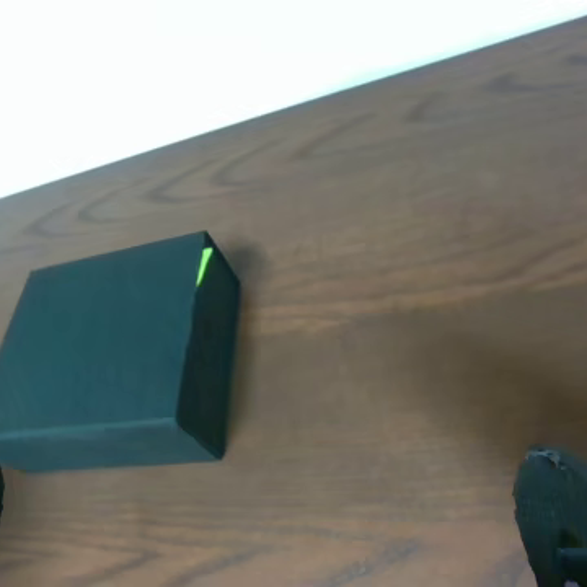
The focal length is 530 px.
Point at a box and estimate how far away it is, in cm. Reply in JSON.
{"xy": [110, 377], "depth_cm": 41.7}
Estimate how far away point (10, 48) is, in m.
0.657
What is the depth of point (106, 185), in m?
0.745
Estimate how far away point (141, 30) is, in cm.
63.2
